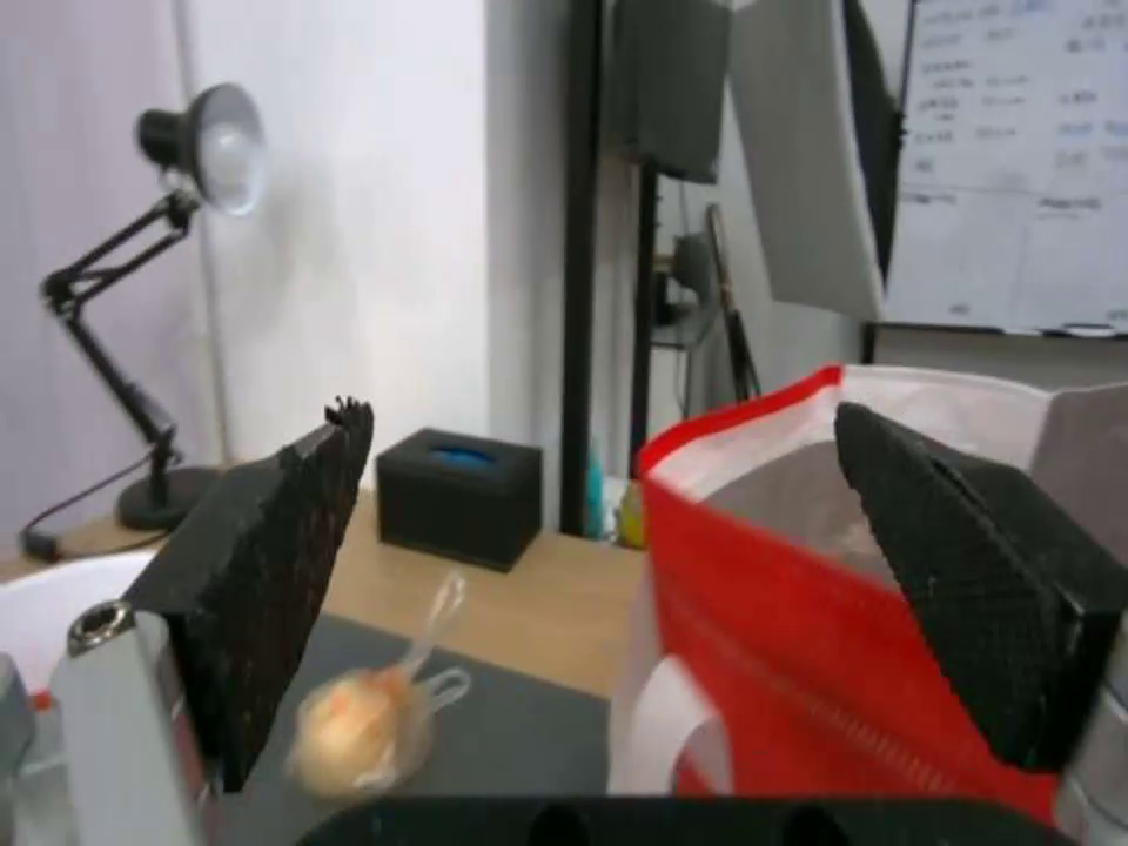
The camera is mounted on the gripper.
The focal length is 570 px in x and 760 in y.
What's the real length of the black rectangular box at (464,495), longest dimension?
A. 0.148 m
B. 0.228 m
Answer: B.
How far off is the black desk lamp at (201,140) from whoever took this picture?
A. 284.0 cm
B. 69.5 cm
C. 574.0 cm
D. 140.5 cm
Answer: B.
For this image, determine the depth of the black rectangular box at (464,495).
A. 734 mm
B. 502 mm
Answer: A.
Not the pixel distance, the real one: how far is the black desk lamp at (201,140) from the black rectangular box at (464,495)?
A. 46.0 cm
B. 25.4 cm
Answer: A.
